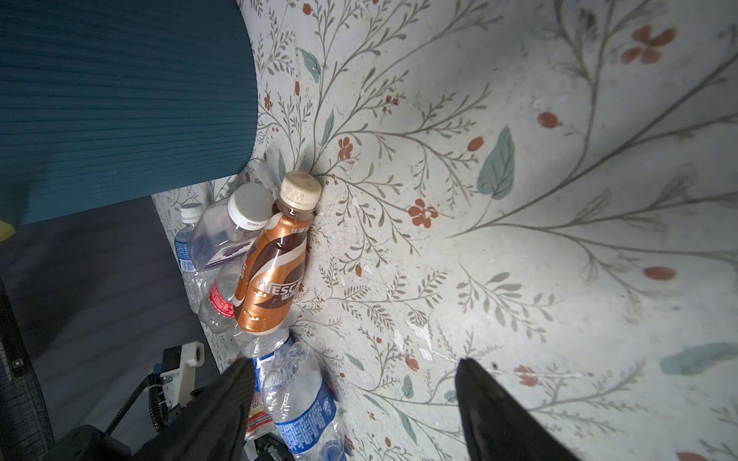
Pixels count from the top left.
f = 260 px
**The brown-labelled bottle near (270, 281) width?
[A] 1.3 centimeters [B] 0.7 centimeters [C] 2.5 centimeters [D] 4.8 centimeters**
D

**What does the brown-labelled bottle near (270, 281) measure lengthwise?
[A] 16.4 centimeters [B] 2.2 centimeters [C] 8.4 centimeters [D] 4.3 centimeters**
A

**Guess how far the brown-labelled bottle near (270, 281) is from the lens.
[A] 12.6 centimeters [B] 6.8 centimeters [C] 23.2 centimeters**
C

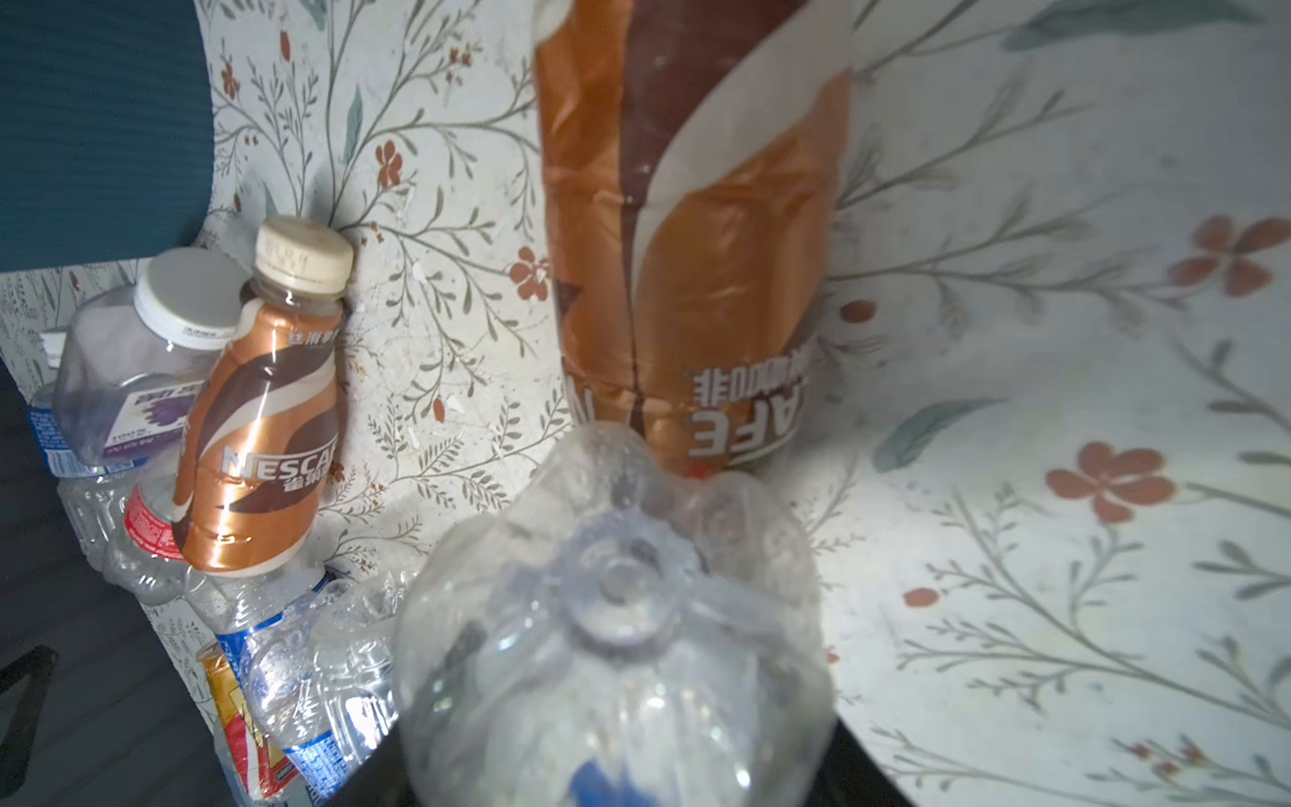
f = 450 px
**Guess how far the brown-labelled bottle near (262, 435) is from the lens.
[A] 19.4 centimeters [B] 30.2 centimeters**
A

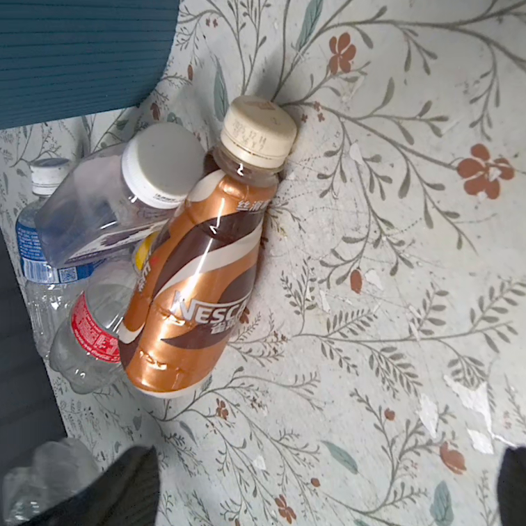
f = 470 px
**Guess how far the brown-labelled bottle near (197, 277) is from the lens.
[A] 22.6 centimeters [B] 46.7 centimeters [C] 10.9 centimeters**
A

